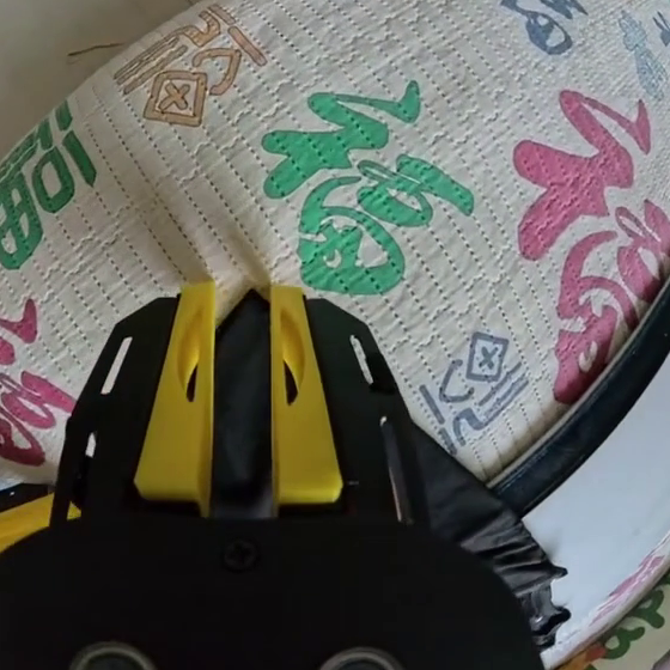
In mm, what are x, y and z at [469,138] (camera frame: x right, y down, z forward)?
(69, -90, 142)

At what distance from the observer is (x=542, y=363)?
16.6 centimetres

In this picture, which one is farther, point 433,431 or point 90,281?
point 433,431

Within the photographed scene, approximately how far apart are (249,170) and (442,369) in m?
0.123

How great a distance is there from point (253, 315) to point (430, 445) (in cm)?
10.5

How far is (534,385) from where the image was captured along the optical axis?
168 mm

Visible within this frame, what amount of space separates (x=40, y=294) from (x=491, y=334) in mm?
222

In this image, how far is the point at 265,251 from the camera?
136 millimetres

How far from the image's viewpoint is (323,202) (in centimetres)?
13.6

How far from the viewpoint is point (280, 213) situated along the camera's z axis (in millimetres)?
134

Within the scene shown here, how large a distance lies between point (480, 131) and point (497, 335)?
9.7 cm

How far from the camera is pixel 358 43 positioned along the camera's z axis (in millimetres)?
124

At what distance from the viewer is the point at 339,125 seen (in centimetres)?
13.1

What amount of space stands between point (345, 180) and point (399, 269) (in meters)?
0.045

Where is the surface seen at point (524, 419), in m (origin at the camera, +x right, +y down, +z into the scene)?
(0.105, 0.046, 0.172)

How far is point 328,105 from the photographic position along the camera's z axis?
12.9 centimetres

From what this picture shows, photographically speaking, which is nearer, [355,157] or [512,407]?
[355,157]

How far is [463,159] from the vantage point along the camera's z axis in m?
0.143

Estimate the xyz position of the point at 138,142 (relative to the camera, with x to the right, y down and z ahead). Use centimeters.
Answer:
(-8.5, -8.7, 11.7)

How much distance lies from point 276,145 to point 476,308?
11.5 centimetres
